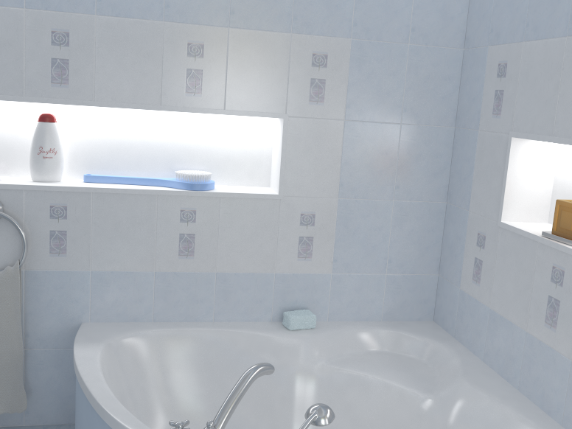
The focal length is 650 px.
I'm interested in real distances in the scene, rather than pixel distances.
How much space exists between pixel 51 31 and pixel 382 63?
1.32 meters

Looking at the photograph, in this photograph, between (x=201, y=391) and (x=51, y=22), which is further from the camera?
(x=201, y=391)

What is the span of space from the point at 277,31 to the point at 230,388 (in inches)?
57.3

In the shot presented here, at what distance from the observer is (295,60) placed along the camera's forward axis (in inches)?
104

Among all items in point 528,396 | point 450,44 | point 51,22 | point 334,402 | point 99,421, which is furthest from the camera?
point 450,44

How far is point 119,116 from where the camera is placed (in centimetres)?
274

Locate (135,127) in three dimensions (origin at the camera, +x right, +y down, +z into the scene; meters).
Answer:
(-0.64, -0.37, 2.76)

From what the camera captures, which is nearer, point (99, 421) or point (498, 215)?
point (99, 421)

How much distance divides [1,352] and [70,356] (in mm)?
263

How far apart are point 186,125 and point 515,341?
5.16 feet

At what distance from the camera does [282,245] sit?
279 centimetres

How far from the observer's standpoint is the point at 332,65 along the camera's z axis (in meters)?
2.69

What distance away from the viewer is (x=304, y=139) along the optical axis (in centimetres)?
272

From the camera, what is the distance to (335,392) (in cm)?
261

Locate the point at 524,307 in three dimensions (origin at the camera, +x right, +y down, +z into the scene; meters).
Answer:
(0.84, 0.32, 2.29)

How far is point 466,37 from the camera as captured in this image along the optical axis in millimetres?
2774

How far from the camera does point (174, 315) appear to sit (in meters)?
2.75

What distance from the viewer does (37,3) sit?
2.42 m

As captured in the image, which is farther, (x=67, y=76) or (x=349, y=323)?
(x=349, y=323)

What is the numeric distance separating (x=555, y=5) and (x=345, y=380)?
1572mm

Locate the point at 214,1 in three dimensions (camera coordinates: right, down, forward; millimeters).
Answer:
(-278, -833, 2546)

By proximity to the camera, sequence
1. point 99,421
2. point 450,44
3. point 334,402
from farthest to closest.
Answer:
point 450,44, point 334,402, point 99,421

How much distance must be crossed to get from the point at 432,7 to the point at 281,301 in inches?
55.2
